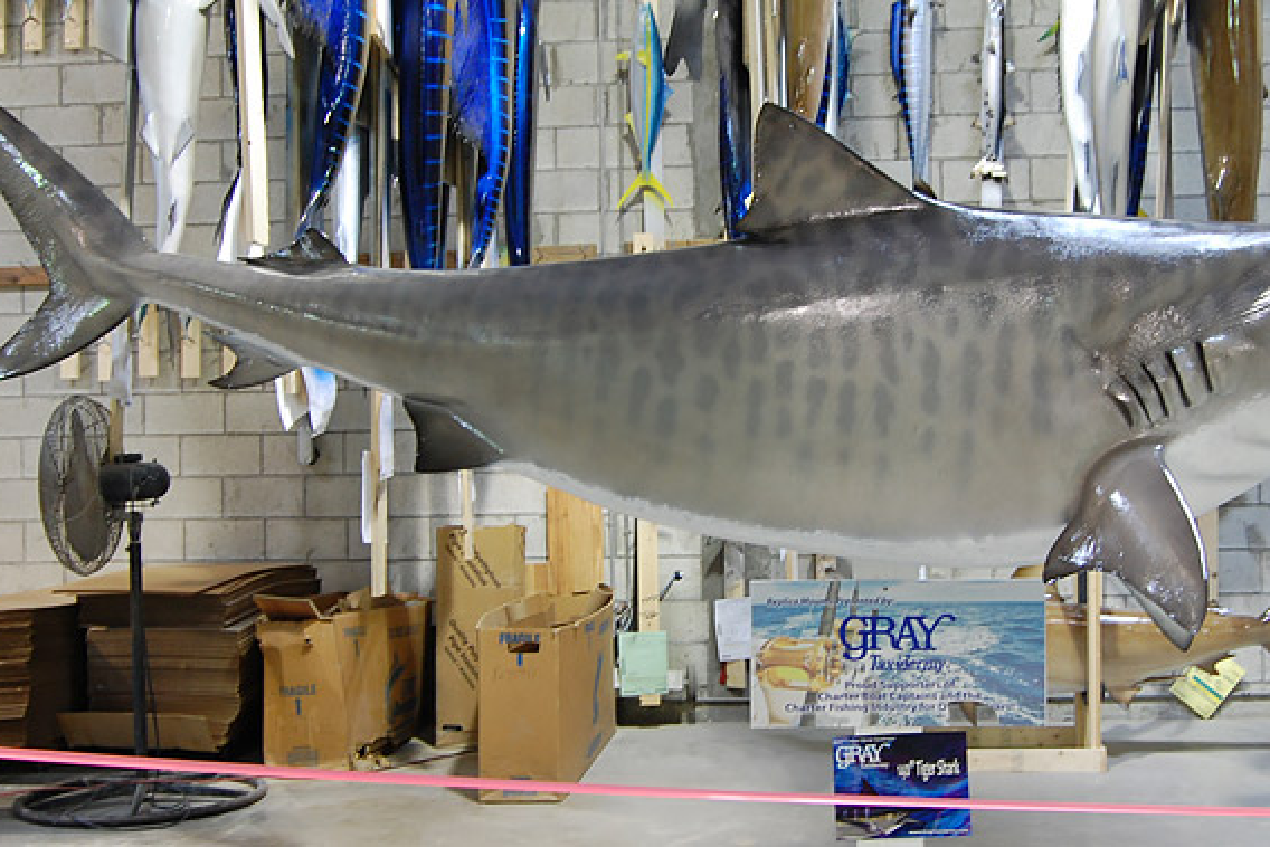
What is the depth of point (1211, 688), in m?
4.668
